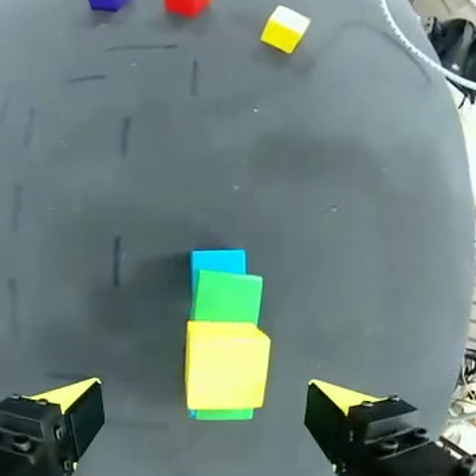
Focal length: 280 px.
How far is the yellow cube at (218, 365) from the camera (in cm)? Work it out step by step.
Actual size ≈ 3.1 cm
Opposite edges: (185, 364), (267, 368)
Size in the image = sqrt((267 - 185)^2 + (368 - 364)^2) = 82 px
Distance from the camera = focal length * actual size / size in the image = 280 * 3.1 / 82 = 10.6 cm
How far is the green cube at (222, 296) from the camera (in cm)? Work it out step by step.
Actual size ≈ 3.1 cm
Opposite edges: (195, 294), (261, 301)
Size in the image = sqrt((261 - 195)^2 + (301 - 294)^2) = 66 px
Distance from the camera = focal length * actual size / size in the image = 280 * 3.1 / 66 = 13.2 cm
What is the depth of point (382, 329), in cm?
20.7
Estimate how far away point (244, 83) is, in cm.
18.3
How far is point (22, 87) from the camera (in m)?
0.17
